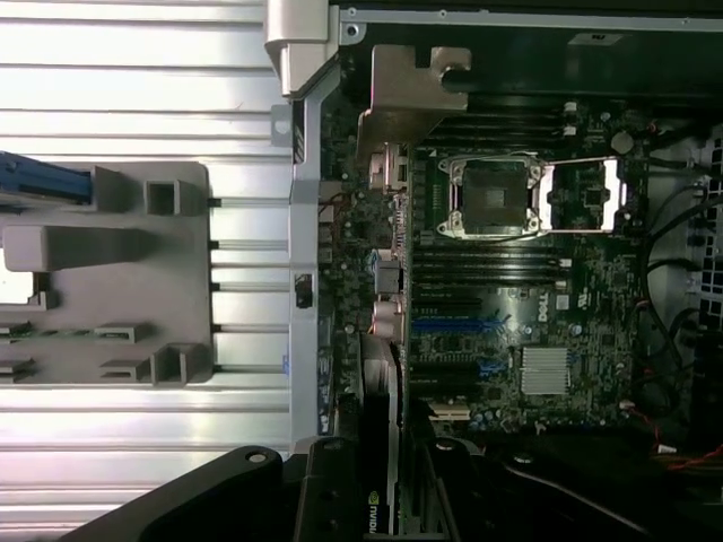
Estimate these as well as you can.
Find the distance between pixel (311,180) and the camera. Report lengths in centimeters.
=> 26.3 centimeters
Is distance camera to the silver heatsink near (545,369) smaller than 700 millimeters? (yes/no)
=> Yes
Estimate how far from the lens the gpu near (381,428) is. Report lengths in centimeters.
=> 13.3 centimeters
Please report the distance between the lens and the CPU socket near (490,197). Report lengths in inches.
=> 15.7 inches
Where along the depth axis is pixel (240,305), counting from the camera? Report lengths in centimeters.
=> 42.5 centimeters
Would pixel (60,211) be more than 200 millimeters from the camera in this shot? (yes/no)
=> Yes
